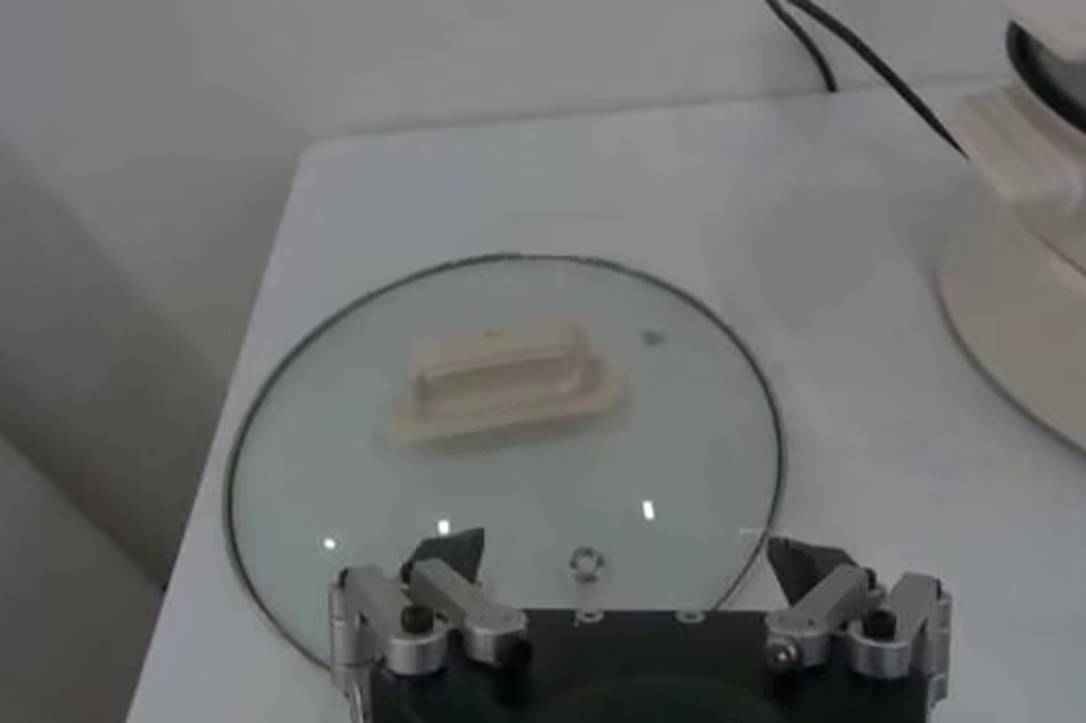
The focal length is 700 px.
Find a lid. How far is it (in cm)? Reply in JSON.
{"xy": [528, 397], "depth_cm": 33.0}
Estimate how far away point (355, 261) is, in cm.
46.3
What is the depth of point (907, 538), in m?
0.320
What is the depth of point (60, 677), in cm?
61.7
